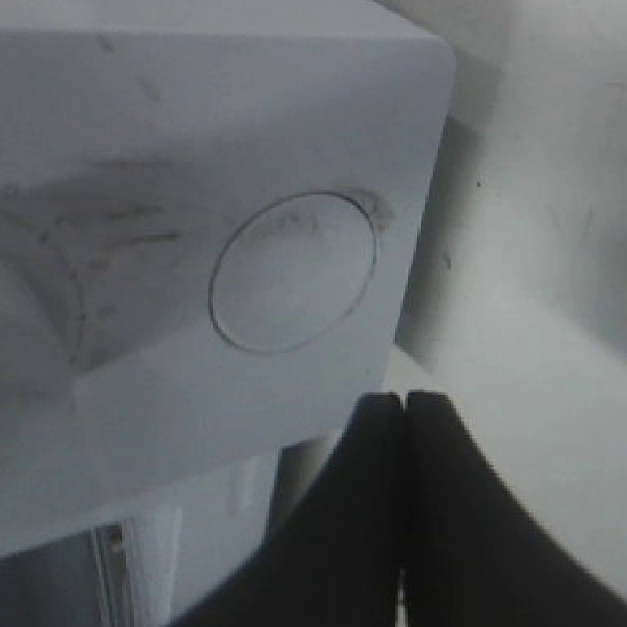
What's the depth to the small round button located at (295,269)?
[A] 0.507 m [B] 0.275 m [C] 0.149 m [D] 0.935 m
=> [C]
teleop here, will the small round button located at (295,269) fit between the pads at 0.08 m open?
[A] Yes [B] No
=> [A]
